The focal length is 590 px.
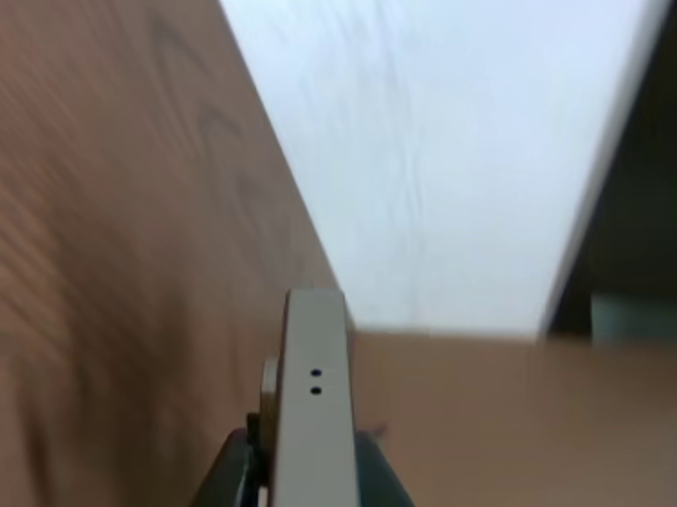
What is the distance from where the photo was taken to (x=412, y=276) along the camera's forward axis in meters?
0.979

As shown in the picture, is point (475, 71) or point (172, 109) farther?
point (475, 71)

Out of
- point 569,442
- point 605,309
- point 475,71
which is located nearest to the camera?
point 475,71

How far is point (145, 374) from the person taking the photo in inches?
16.40

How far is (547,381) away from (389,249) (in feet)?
1.386

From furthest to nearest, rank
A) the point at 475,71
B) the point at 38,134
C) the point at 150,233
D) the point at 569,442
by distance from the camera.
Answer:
the point at 569,442 → the point at 475,71 → the point at 150,233 → the point at 38,134

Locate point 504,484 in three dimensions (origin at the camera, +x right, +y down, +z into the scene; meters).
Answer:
(0.279, 0.390, 0.997)

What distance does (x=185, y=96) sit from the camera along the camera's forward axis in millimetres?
455

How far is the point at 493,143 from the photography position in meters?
0.647

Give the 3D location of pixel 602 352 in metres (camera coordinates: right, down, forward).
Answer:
(0.479, 0.181, 1.083)

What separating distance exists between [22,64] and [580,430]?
39.69 inches

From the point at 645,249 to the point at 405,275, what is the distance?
1.609 ft

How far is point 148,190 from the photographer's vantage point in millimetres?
411

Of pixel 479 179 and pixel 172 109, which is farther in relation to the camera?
pixel 479 179

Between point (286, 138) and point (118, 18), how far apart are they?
1.044 ft

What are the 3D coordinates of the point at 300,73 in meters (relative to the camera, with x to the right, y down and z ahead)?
(-0.038, -0.177, 0.575)

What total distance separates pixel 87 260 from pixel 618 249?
101.6 centimetres

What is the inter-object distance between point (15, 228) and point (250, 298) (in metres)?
0.344

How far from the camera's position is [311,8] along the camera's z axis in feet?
1.652

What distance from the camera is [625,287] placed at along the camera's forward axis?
1.099 metres

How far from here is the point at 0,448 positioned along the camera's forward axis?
28.5 centimetres

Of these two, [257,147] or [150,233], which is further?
[257,147]

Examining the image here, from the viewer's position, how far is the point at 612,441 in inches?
39.19
